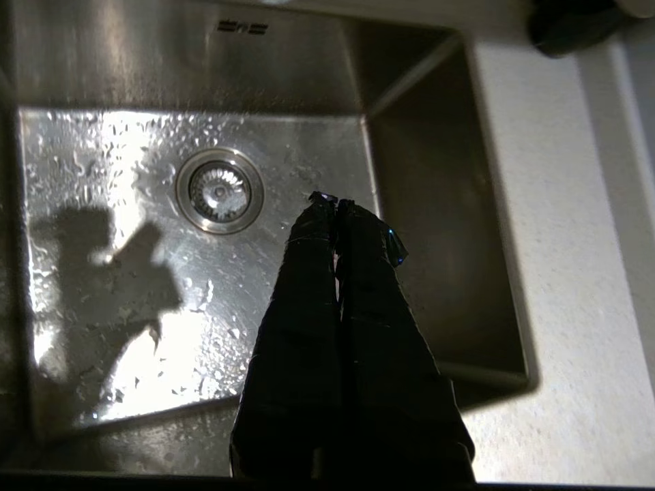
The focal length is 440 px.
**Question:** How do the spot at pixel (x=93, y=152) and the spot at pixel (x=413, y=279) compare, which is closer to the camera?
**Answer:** The spot at pixel (x=93, y=152) sits closer.

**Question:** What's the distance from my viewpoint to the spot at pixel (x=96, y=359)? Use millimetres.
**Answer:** Its depth is about 481 millimeters.

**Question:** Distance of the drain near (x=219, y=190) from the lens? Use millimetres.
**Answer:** I'd estimate 573 millimeters.

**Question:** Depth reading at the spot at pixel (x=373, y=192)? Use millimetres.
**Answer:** The depth is 670 millimeters.

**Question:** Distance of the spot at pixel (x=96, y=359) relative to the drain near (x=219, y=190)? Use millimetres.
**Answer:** Estimated: 251 millimeters.

